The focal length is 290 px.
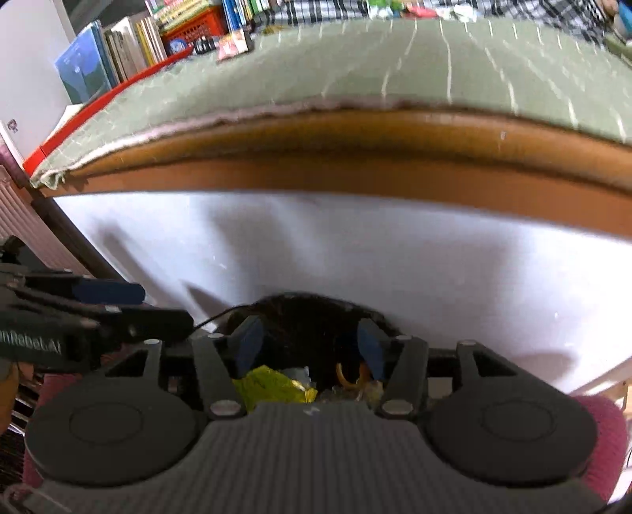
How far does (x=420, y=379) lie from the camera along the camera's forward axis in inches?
2.63

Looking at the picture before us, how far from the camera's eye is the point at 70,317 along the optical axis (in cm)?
8.8

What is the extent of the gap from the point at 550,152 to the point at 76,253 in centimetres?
104.0

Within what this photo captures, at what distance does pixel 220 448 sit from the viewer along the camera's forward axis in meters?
0.043

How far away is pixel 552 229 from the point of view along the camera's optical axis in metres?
0.165

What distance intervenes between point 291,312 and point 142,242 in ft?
1.080

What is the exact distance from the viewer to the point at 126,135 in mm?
217

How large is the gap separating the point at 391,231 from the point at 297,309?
0.642 feet

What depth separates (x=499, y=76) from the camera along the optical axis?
113 mm

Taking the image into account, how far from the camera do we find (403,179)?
16.3cm

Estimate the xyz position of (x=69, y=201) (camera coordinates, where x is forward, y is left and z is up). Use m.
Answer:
(0.533, 0.602, 0.128)

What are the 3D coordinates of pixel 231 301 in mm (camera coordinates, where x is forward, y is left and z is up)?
(526, 152, -90)

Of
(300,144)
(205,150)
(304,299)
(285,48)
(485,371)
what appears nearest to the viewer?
(485,371)

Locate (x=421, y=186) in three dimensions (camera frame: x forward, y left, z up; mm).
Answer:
(163, -64, 40)

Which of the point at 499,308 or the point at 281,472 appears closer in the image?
the point at 281,472

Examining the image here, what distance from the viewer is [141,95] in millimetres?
411

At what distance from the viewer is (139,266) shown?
637 millimetres

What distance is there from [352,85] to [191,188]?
190 mm

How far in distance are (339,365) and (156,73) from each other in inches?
29.38

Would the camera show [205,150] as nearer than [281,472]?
No

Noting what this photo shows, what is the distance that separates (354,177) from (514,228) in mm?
128

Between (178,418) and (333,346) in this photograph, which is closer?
(178,418)

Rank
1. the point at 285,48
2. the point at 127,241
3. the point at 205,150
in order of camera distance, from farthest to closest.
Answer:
the point at 127,241 > the point at 285,48 > the point at 205,150
